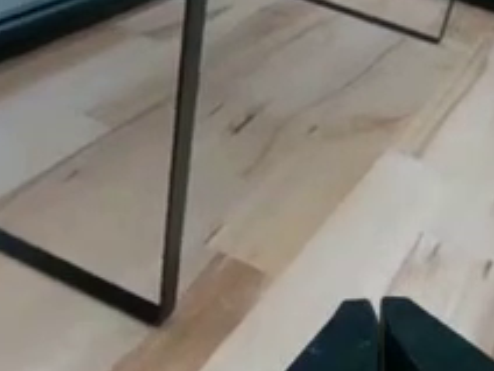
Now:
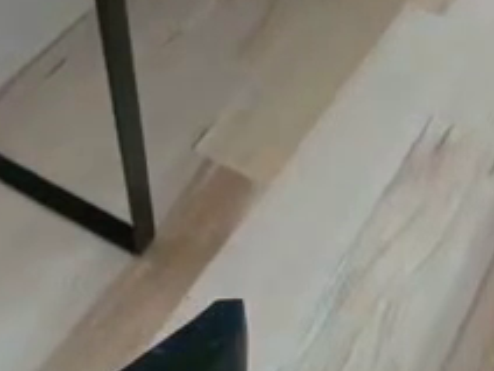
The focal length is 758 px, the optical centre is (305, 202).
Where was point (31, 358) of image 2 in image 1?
out of view
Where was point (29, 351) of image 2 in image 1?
out of view
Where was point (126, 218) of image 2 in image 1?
[150, 288]
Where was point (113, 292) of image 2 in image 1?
[133, 357]
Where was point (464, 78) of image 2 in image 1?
[446, 205]
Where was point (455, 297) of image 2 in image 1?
out of view
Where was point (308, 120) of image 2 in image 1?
[311, 228]
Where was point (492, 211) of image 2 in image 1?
[489, 306]
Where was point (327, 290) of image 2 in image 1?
hidden
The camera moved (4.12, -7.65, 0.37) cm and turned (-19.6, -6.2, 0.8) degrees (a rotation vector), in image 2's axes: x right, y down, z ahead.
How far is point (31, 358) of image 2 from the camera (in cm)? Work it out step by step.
Match in image 1: out of view, so can't triangulate
Depth: about 27.6 cm
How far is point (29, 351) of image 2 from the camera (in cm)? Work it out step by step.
Match in image 1: out of view, so can't triangulate
Depth: about 27.7 cm
